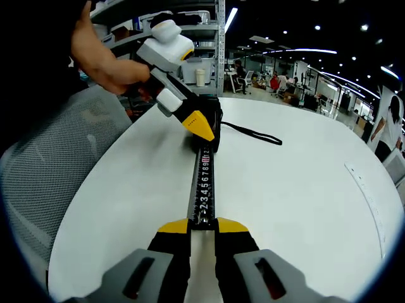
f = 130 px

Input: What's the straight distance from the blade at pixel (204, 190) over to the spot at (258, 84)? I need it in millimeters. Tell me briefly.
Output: Roughly 5820 mm.
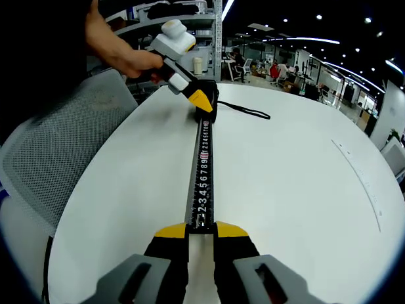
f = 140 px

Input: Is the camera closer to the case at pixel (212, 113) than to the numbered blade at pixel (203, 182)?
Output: Nope
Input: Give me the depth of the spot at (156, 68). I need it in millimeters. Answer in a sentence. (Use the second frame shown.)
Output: It's about 218 mm away.
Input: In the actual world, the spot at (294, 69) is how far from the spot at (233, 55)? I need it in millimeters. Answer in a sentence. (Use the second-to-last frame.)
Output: I'd say 2778 mm.
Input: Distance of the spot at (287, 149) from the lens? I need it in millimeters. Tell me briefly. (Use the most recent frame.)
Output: Around 229 mm.
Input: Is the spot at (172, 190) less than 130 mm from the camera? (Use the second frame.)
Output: Nope
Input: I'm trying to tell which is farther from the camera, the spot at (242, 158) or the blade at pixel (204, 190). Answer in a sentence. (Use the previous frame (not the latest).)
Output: The spot at (242, 158) is further.
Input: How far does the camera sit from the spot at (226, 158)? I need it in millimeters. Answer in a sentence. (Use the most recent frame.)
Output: The spot at (226, 158) sits about 211 mm away.
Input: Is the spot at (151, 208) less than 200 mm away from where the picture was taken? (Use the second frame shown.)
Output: Yep
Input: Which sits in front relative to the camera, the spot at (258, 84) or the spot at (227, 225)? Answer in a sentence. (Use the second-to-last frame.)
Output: The spot at (227, 225) is closer.
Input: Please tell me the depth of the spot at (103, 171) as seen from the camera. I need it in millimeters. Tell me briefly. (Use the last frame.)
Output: Looks like 187 mm.
